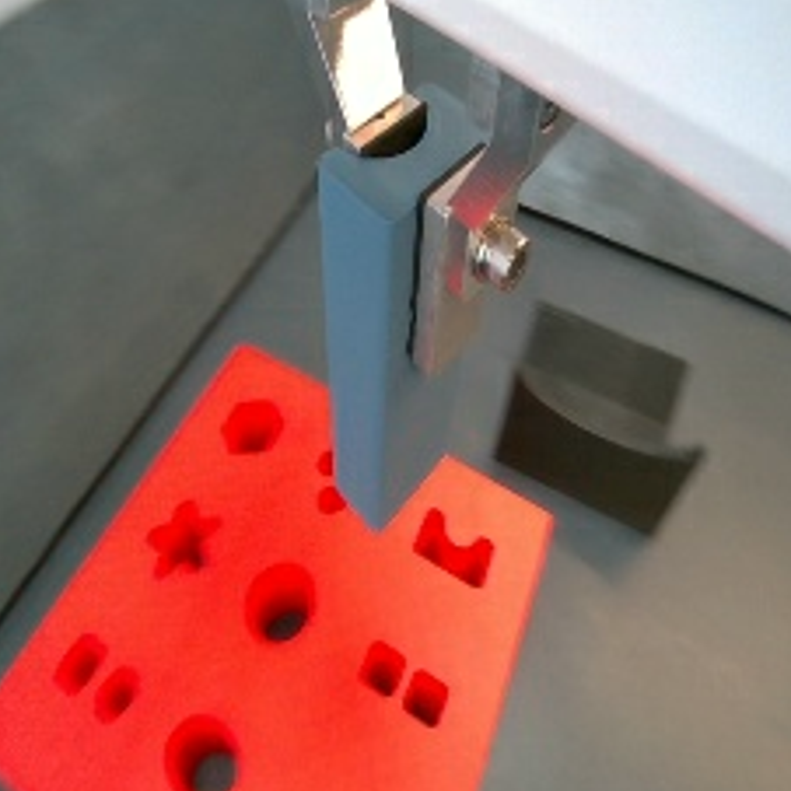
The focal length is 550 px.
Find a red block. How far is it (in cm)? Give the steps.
Position in the image: (271, 656)
Opposite edges: (84, 557), (481, 779)
Size in the image = √((481 − 84)² + (779 − 557)²) = 455 px
Physical size ≈ 23.2 cm
Depth = focal length × physical size / size in the image = 550 × 23.2 / 455 = 28.0 cm
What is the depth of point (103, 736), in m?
0.265
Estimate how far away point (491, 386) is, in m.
0.443
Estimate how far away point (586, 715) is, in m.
0.322
